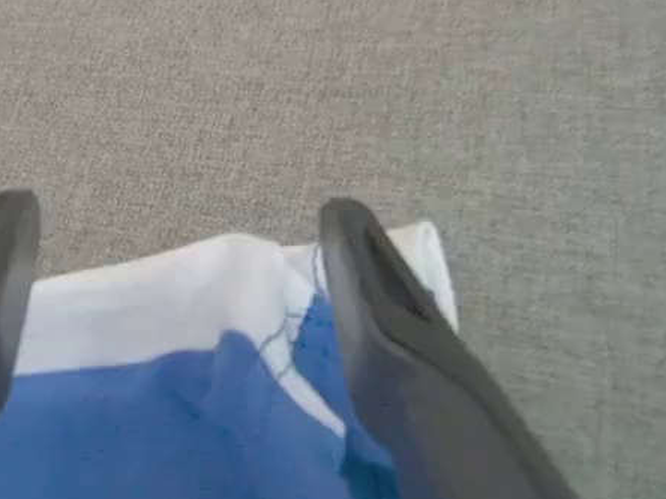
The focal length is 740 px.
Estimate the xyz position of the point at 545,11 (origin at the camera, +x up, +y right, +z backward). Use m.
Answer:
(0.051, 0.045, -0.167)

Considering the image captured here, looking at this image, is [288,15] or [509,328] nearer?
[509,328]

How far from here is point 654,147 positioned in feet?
0.489

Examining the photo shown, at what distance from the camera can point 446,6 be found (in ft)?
0.559

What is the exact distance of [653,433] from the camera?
0.129 m

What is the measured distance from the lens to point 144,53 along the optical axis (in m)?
0.175

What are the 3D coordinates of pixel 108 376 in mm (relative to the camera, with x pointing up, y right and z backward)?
(-23, -39, -131)

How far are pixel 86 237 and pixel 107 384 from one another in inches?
1.42

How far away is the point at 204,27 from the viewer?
0.579 feet

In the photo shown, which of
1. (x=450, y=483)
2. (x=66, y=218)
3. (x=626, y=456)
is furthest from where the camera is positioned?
(x=66, y=218)

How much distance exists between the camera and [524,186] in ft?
0.485

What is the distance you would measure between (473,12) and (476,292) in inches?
2.60

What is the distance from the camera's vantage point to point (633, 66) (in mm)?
158

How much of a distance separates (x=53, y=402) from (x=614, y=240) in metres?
0.101

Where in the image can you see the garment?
(120, 495)

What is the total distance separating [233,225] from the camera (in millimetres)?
150

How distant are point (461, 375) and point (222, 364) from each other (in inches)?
2.23

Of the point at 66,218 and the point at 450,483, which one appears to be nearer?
the point at 450,483
